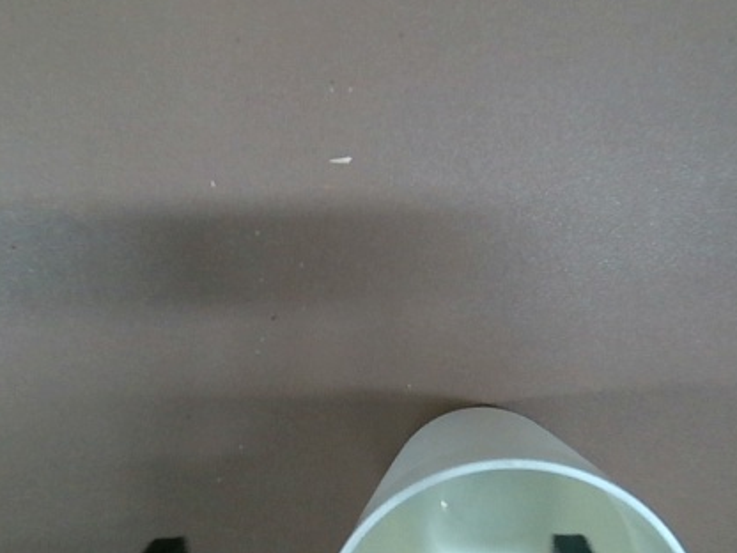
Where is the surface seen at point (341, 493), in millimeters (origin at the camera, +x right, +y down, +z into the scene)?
(-8, 66, 208)

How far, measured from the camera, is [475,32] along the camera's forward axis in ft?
0.647

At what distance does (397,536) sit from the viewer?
0.654 feet

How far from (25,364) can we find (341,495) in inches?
4.11

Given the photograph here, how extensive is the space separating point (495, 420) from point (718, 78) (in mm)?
117

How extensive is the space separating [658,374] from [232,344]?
0.127 metres

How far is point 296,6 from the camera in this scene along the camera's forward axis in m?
0.201

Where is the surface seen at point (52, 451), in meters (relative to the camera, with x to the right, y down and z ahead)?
(-0.097, 0.054, 0.216)

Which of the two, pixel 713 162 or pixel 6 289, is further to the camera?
pixel 6 289

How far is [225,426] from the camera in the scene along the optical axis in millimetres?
210

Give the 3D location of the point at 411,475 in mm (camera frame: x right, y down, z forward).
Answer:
(9, 39, 132)

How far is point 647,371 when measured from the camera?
198 millimetres

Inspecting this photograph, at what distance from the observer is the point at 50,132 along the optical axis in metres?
0.210

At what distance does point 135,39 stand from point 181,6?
1.7 centimetres

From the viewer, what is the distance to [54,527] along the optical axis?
0.217 meters

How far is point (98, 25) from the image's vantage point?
0.679ft

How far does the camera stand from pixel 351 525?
209 millimetres

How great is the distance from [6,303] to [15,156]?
4.4 cm

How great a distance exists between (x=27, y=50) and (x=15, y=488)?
13.3 centimetres
